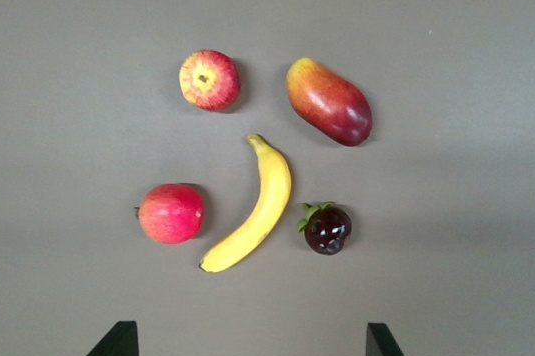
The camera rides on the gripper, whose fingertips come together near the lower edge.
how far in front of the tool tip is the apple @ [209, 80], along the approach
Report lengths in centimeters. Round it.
Roughly 29 cm ahead of the tips.
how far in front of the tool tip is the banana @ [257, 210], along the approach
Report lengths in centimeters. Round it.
Roughly 32 cm ahead of the tips.
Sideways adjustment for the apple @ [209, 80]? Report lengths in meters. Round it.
Roughly 0.07 m to the left for the apple @ [209, 80].
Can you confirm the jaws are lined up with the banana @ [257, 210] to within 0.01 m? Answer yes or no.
no
